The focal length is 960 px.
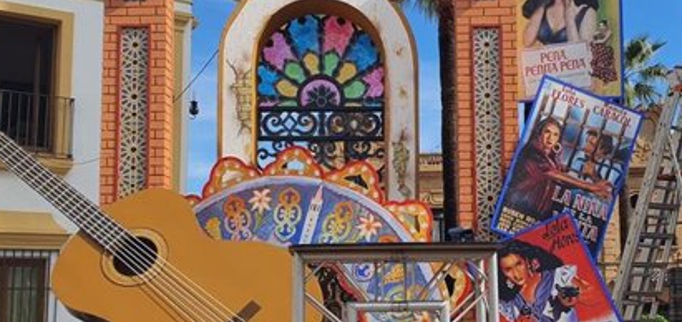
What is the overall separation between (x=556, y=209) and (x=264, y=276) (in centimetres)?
293

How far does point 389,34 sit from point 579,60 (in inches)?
177

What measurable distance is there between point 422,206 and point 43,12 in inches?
273

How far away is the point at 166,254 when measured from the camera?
7.82 metres

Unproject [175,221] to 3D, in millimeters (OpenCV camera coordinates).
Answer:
(-1345, 495, 7945)

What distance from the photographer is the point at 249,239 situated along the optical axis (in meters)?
8.33

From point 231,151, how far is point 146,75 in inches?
52.5

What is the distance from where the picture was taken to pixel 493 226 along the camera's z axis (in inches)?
338

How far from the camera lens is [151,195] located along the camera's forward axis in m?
8.10

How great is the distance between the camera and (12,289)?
12.4m

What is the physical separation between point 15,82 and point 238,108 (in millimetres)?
4580

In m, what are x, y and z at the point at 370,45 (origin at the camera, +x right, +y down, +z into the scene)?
(0.32, -1.24, 10.33)

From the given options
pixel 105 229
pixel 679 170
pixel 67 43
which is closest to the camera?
pixel 105 229

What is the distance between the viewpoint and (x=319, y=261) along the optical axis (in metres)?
6.08

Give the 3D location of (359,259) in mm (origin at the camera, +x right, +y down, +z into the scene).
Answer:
(116, 620, 6023)

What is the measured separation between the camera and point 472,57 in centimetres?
896

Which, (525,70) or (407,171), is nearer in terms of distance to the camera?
(407,171)

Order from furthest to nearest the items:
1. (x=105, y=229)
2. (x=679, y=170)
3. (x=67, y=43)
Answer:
1. (x=67, y=43)
2. (x=679, y=170)
3. (x=105, y=229)

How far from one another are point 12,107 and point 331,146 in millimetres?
5006

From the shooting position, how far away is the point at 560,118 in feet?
29.9

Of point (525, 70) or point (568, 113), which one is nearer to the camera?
point (568, 113)

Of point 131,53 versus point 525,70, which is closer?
point 131,53

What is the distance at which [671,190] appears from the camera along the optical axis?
10287 millimetres
